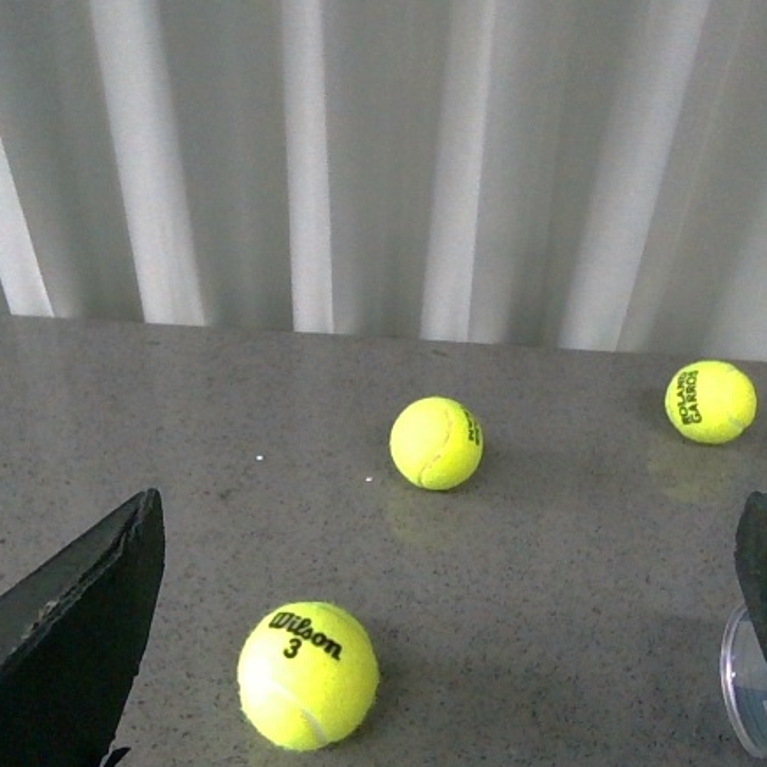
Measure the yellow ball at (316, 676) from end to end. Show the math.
Physical span ≈ 6.8 cm
Opposite edges: (237, 676), (378, 676)
Span in pixels = 378 − 237 = 141 px
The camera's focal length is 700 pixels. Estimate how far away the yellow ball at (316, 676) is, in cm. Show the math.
Distance from the camera = focal length × physical span ÷ span in pixels = 700 × 6.8 ÷ 141 = 33.8 cm
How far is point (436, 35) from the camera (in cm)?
58.1
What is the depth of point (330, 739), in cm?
33.0
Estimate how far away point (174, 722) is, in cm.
36.0
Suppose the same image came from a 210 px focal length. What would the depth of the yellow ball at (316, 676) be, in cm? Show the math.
Distance from the camera = focal length × physical span ÷ span in pixels = 210 × 6.8 ÷ 141 = 10.1 cm
